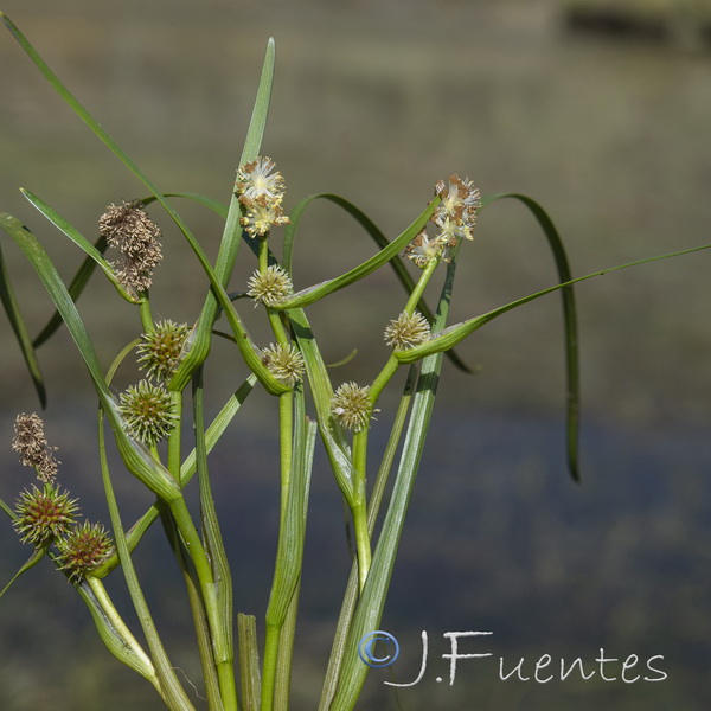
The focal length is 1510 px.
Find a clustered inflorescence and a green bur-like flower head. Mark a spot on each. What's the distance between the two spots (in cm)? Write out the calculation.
Clustered inflorescence: at (53, 507), depth ≈ 30.8 cm
Green bur-like flower head: at (44, 514), depth ≈ 30.8 cm
Gap in the image plane ≈ 0.2 cm
Depth gap = 30.8 - 30.8 = 0.0 cm
Distance = sqrt(gap in the image plane^2 + depth gap^2) = sqrt(0.2^2 + 0.0^2) = 0.2 cm
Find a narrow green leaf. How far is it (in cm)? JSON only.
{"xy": [230, 230], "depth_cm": 31.2}
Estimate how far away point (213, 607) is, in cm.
31.0
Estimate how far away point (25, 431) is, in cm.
30.7
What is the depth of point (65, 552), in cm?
30.6
